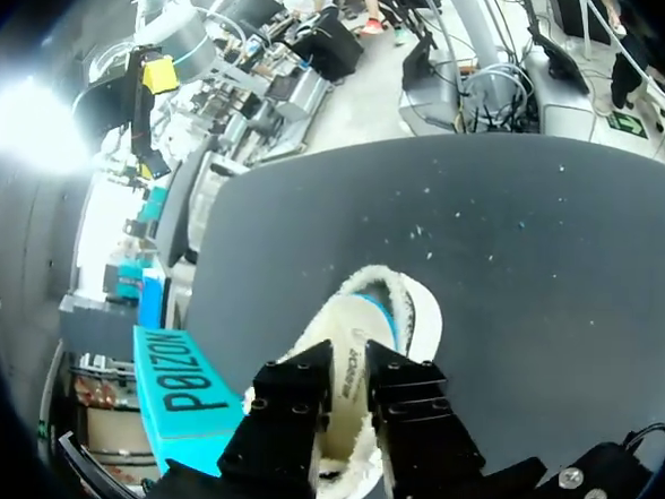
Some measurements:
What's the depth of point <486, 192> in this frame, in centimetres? 16
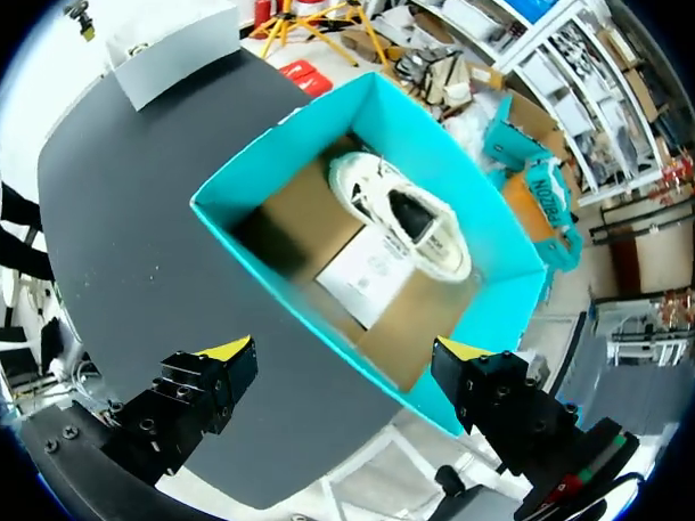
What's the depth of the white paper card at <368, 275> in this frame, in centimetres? 37
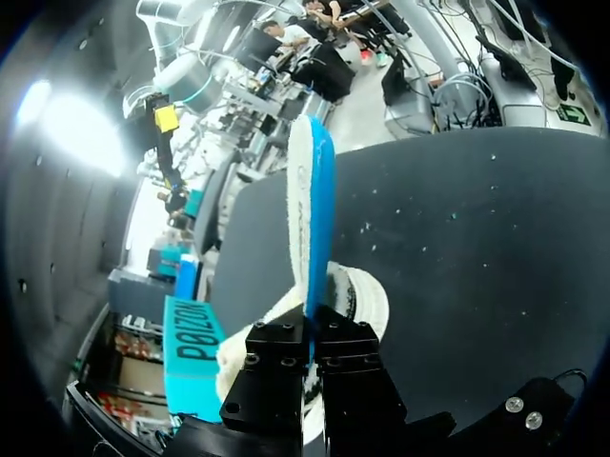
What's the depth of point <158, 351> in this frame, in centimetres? 238
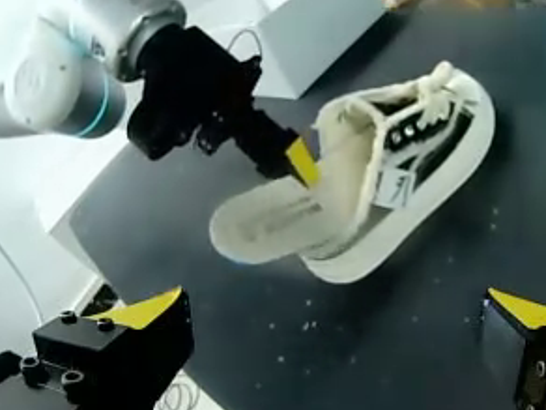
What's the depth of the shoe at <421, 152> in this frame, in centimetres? 32
